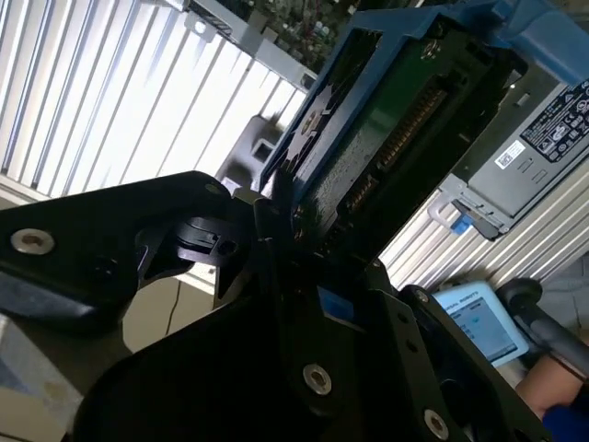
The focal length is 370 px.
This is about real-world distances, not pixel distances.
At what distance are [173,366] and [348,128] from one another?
3.53 inches

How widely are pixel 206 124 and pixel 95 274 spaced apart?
43.4 centimetres

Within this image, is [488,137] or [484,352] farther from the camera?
[484,352]

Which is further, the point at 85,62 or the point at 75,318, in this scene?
the point at 85,62

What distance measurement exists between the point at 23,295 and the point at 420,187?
94 millimetres

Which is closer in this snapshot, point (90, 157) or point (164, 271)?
point (164, 271)

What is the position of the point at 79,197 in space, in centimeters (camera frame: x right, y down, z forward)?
(-4.9, -0.5, 8.3)

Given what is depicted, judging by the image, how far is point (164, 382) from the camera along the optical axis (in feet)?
0.20

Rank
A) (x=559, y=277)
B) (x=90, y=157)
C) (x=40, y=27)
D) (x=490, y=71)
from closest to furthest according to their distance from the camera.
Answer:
(x=490, y=71)
(x=40, y=27)
(x=90, y=157)
(x=559, y=277)

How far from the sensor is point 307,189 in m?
0.13

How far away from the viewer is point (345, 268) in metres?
0.11

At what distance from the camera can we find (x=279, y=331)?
7.4cm

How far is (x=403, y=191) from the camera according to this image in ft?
0.34

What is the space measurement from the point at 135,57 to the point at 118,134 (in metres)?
0.10

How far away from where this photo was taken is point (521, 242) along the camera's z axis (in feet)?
1.88

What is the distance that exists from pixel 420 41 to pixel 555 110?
0.946 ft

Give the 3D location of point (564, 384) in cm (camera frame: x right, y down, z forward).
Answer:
(55.0, 33.5, 73.0)

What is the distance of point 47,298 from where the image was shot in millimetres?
63

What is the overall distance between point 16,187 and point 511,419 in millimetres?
635

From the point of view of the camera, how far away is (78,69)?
44.3cm

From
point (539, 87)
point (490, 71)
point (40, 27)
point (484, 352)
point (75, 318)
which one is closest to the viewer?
point (75, 318)

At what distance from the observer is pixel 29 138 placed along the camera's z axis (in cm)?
48.6

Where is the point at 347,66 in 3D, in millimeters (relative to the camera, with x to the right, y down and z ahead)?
(22, -62, 149)
